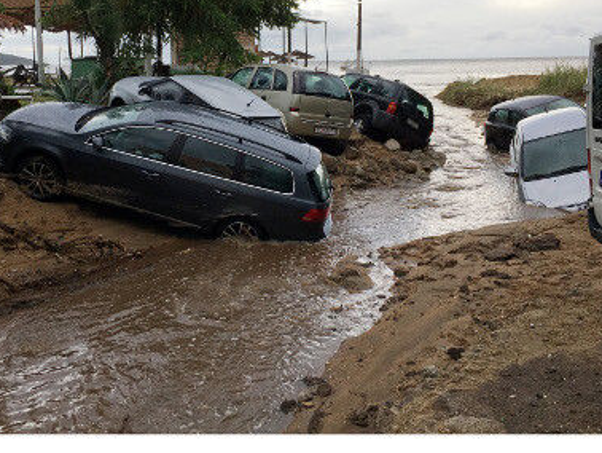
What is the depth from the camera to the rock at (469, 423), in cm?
371.5
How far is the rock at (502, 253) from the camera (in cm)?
771.1
